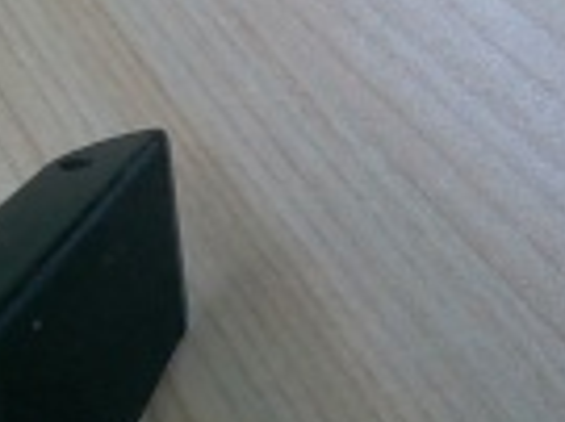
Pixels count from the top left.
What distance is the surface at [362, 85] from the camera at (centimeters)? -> Estimated at 11.5 cm.
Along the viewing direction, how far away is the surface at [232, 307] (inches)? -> Maybe 4.2 in.
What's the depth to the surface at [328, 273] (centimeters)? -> That's 10.6 cm.
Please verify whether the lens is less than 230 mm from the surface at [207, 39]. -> yes
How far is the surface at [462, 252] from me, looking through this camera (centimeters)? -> Close to 10.4 cm.
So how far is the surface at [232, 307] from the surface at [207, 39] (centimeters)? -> About 3.7 cm, straight-line.
